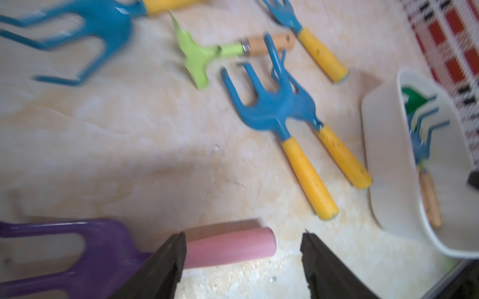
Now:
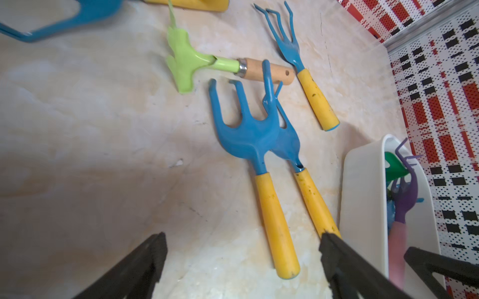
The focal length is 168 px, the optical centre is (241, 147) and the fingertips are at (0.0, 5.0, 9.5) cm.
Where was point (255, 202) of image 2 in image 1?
[286, 165]
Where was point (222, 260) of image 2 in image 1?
[271, 217]
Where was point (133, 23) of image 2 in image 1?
[144, 40]
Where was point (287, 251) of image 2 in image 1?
[323, 198]
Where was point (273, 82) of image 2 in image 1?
[278, 53]
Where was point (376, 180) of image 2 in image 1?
[396, 118]
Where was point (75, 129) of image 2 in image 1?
[133, 143]
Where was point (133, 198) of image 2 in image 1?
[191, 184]
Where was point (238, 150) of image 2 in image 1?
[261, 125]
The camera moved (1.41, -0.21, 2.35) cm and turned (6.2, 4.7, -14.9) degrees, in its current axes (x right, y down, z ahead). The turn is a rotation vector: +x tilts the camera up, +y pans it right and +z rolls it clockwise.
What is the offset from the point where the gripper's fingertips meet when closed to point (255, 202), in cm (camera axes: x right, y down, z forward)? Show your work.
Same point in image 1: (286, 165)
Lens distortion: small, but non-square pixels can throw off triangulation
Depth ~ 19.2 cm
Right of the camera ~ 1.5 cm
Down from the camera ~ 5.9 cm
Offset = (right, down, depth) - fingertips = (1.5, 5.9, 19.2) - (0.0, 5.0, 9.5) = (1.5, 0.9, 9.7) cm
Would closing now pinch that exact spot? no
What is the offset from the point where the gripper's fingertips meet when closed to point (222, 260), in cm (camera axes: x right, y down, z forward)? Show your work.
Same point in image 1: (271, 217)
Lens distortion: small
With the camera's turn undone = (271, 217) rotated by (-6.2, -4.7, 14.9) degrees = (236, 243)
Shift in y = 243 - 260 = -17 px
Pixels from centre = 243 - 147 = 96 px
Depth = (focal length * move down - pixels from centre * move ahead) / shift = (168 * (-0.21) - 96 * 2.35) / (-17) = (-35.28 - 225.6) / (-17) = -260.88 / (-17) = 15.3 cm
Right of the camera ~ -1.7 cm
Down from the camera ~ 9.6 cm
Offset = (right, down, depth) - fingertips = (-1.7, 9.6, 15.3) - (0.0, 5.0, 9.5) = (-1.7, 4.6, 5.8) cm
Would closing now pinch that exact spot? no
